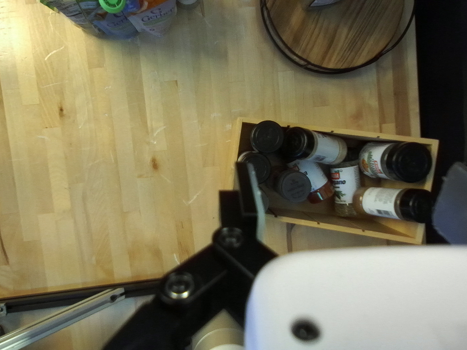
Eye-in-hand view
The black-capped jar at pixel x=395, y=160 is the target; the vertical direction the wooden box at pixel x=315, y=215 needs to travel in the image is up.
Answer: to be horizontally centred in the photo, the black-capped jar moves left.
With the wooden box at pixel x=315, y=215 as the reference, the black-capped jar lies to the right in the picture.
